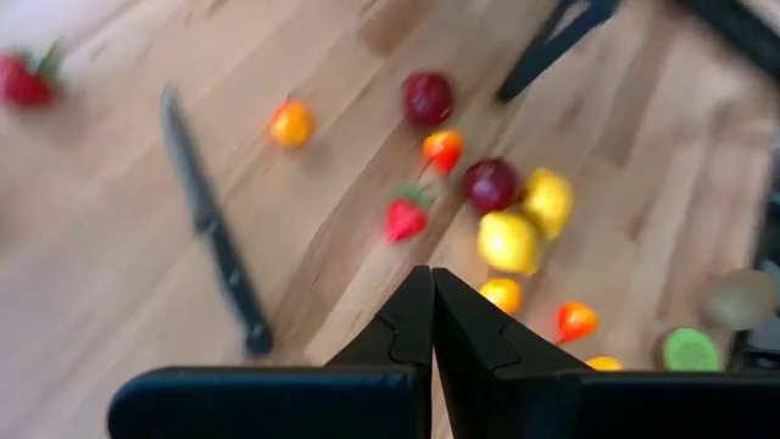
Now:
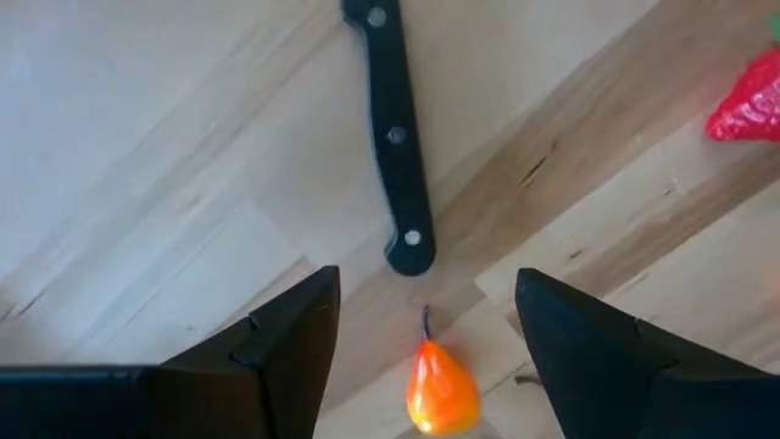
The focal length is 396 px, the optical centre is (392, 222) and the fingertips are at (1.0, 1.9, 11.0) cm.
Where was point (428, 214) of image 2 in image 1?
[264, 315]
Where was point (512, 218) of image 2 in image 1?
[314, 309]
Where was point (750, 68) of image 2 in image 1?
[391, 209]
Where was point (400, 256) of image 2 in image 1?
[254, 344]
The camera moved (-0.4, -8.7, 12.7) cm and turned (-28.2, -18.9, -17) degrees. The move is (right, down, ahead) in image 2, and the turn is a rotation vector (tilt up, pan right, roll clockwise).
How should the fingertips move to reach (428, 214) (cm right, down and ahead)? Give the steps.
Same point in image 1: (264, 315)
Lens distortion: small
Without the rotation = (264, 315) rotated by (28.2, 18.9, 17) degrees = (407, 96)
Disparity in y = 96 - 214 = -118 px
Pixels from centre = 96 - 222 = -126 px
Depth = (focal length * move down - pixels from centre * move ahead) / disparity = (396 * (-8.7) - (-126) * 12.7) / (-118) = (-3445.2 - (-1600.2)) / (-118) = -1845 / (-118) = 15.6 cm
Right of the camera = (x - centre x) * depth / focal length = (428 - 392) * 15.6 / 396 = 1.4 cm
Down from the camera = (y - centre y) * depth / focal length = (214 - 222) * 15.6 / 396 = -0.3 cm
From the fingertips = (right, down, depth) - fingertips = (1.4, -0.3, 15.6) - (1.0, 1.9, 11.0) = (0.4, -2.2, 4.6) cm
If I closed now, would that point be between the fingertips? no
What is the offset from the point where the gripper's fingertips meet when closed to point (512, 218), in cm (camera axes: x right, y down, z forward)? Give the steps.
Same point in image 1: (314, 309)
Lens distortion: small
Without the rotation = (314, 309) rotated by (28.2, 18.9, 17) degrees = (454, 104)
Disparity in y = 104 - 218 = -114 px
Pixels from centre = 104 - 222 = -118 px
Depth = (focal length * move down - pixels from centre * move ahead) / disparity = (396 * (-8.7) - (-118) * 12.7) / (-114) = (-3445.2 - (-1498.6)) / (-114) = -1946.6 / (-114) = 17.1 cm
Right of the camera = (x - centre x) * depth / focal length = (512 - 392) * 17.1 / 396 = 5.2 cm
Down from the camera = (y - centre y) * depth / focal length = (218 - 222) * 17.1 / 396 = -0.2 cm
From the fingertips = (right, down, depth) - fingertips = (5.2, -0.2, 17.1) - (1.0, 1.9, 11.0) = (4.2, -2.1, 6.1) cm
If I closed now, would that point be between the fingertips? no
